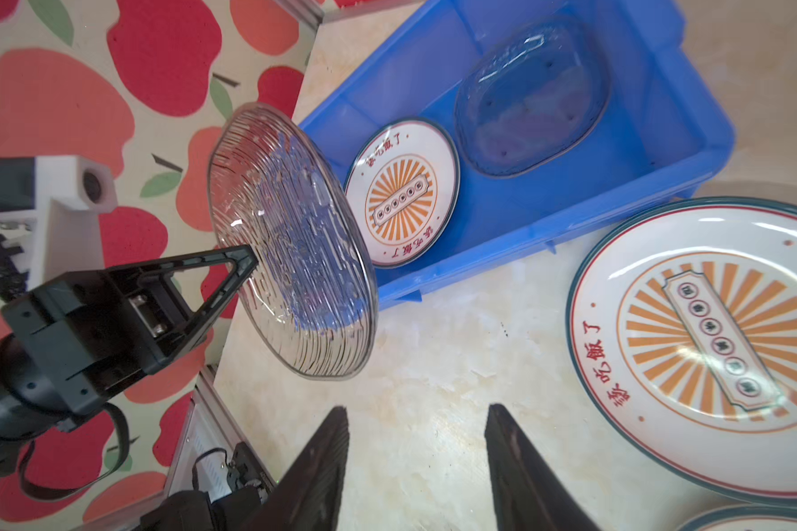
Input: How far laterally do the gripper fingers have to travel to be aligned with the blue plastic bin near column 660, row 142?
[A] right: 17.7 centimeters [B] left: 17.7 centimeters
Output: A
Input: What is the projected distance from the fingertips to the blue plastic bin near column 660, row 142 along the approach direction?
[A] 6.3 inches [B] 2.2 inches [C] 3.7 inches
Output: A
